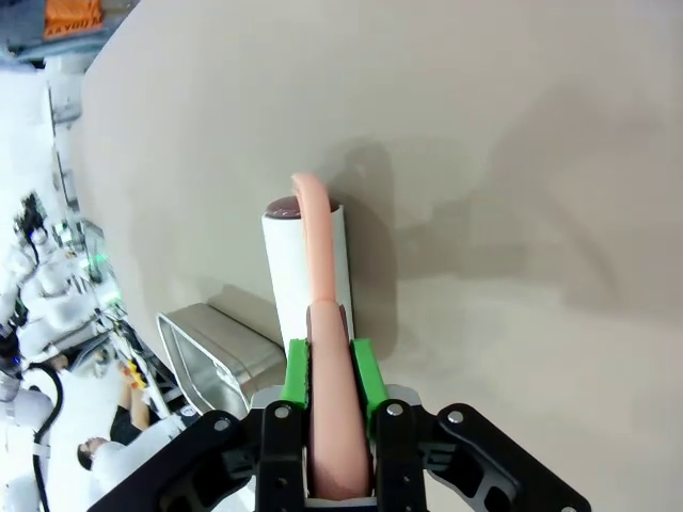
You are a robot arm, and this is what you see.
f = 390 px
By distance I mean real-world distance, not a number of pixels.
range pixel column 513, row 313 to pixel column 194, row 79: 30.1 cm
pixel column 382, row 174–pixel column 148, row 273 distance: 49.6 cm
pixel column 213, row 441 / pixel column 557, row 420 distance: 16.2 cm
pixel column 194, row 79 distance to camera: 29.0 cm
